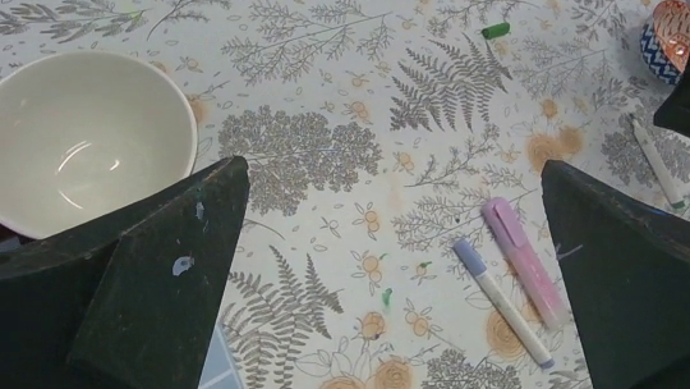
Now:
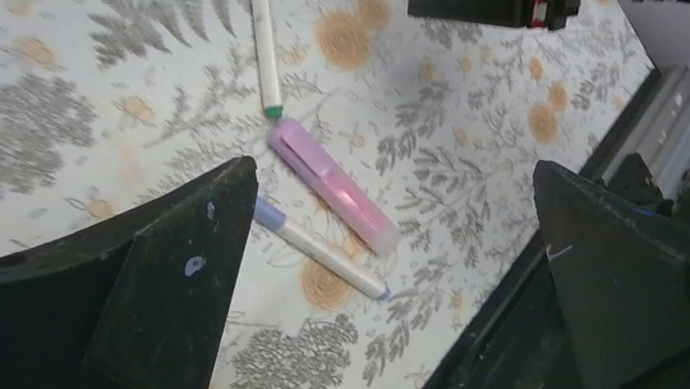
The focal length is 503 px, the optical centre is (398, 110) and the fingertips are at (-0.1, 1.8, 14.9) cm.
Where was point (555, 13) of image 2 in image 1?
out of view
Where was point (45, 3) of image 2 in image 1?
[371, 84]
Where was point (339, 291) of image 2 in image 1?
[512, 345]
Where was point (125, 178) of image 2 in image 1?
[389, 203]
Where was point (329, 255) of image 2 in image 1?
[511, 309]
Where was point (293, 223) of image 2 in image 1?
[490, 274]
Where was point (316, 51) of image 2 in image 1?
[524, 157]
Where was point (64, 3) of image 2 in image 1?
[380, 86]
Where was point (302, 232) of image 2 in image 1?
[495, 283]
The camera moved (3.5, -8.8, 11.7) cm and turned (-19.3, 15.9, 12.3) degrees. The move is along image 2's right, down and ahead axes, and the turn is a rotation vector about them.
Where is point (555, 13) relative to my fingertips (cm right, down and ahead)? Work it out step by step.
Same point in image 1: out of view, so can't triangulate
Estimated depth ≈ 27.2 cm
Right of the camera = (x − centre x) × depth ÷ focal length = (555 − 398) × 27.2 ÷ 503 = 8.5 cm
Down from the camera = (y − centre y) × depth ÷ focal length = (13 − 110) × 27.2 ÷ 503 = -5.2 cm
Offset = (right, down, depth) − fingertips = (8.5, -5.2, 27.2) − (-0.1, 1.8, 14.9) = (8.6, -7.0, 12.3) cm
Between the fingers? no
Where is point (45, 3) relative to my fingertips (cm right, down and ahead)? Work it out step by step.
Same point in image 1: (371, 84)
Lens distortion: small
Corrected for the turn = (371, 84) rotated by (19.3, -15.9, -12.3) degrees = (191, -79)
Parallax in x = 191 − 45 = 146 px
Pixels from centre = 191 − 398 = -207 px
Depth = (focal length × move right − pixels from centre × move ahead) ÷ parallax = (503 × 3.5 − (-207) × 11.7) ÷ 146 = (1760.5 − (-2421.9)) ÷ 146 = 4182.4 ÷ 146 = 28.6 cm
Right of the camera ≈ -20.4 cm
Down from the camera ≈ -6.2 cm
Offset = (right, down, depth) − fingertips = (-20.4, -6.2, 28.6) − (-0.1, 1.8, 14.9) = (-20.3, -8.0, 13.7) cm
Between the fingers? no
